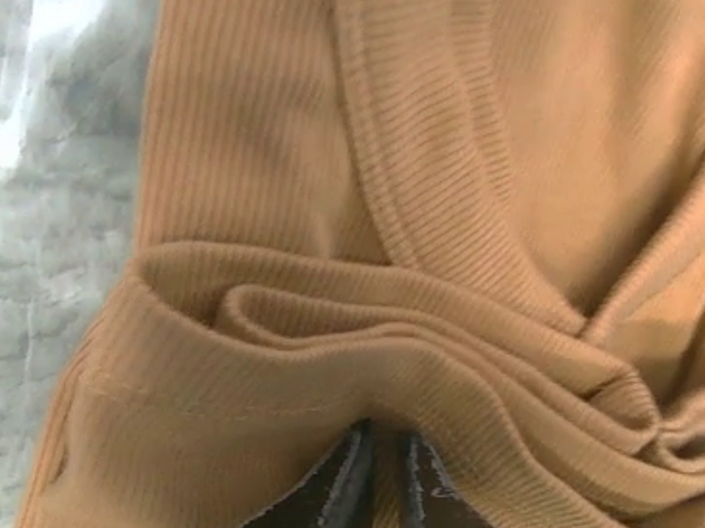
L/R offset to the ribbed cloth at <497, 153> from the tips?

21 millimetres right

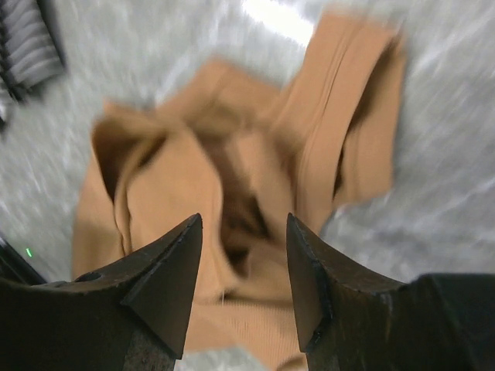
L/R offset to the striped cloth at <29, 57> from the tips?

205 millimetres left

